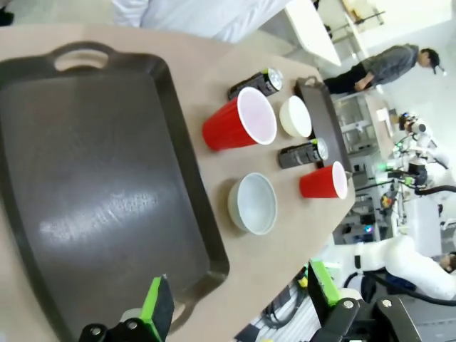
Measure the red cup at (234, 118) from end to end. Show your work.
Real size ≈ 12.3 cm
Endpoints: (204, 122), (274, 113)
Size in pixels = √((274 − 204)² + (122 − 113)²) = 71 px
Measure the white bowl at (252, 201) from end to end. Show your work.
Real size ≈ 10.8 cm
Endpoints: (252, 173), (252, 232)
Size in pixels = 232 − 173 = 59 px
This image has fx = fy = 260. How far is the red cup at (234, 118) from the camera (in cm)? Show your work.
Distance = focal length × real size / size in pixels = 260 × 12.3 / 71 = 45.0 cm
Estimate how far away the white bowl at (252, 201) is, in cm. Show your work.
Distance = focal length × real size / size in pixels = 260 × 10.8 / 59 = 47.6 cm
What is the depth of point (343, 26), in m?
3.744
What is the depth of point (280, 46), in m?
2.805
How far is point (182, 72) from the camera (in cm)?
44.8
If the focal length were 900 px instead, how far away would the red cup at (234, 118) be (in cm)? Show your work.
Distance = focal length × real size / size in pixels = 900 × 12.3 / 71 = 155.9 cm
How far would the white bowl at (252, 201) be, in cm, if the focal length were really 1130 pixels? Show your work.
Distance = focal length × real size / size in pixels = 1130 × 10.8 / 59 = 206.8 cm
